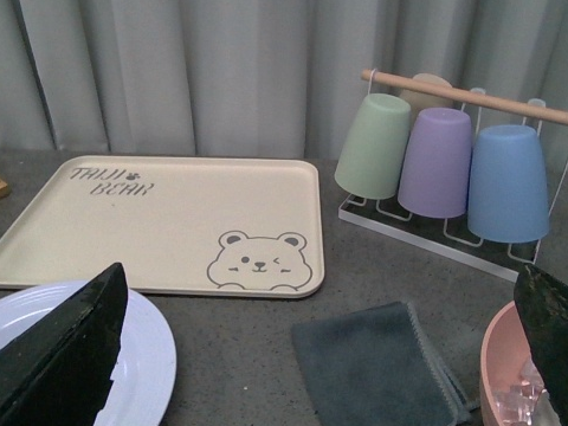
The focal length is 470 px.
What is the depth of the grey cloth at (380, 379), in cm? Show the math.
Physical size ≈ 11.6 cm
Edge pixels: (309, 396), (445, 364)
Size in the image = √((445 - 309)² + (396 - 364)²) = 140 px
Depth = focal length × physical size / size in the image = 470 × 11.6 / 140 = 38.9 cm
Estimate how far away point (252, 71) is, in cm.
66.7
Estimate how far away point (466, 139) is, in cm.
48.3
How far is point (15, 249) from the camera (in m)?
0.55
